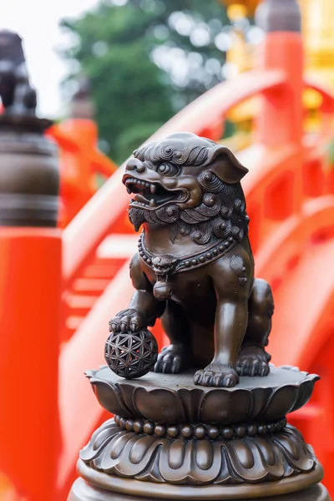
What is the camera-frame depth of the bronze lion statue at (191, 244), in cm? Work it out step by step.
Edges: (217, 143), (196, 384)
True span across the view ≈ 20.6 cm
Span in the image = √((217 - 196)² + (384 - 143)²) = 242 px
Focal length ≈ 1620 px
Distance = focal length × true span / span in the image = 1620 × 20.6 / 242 = 137.9 cm
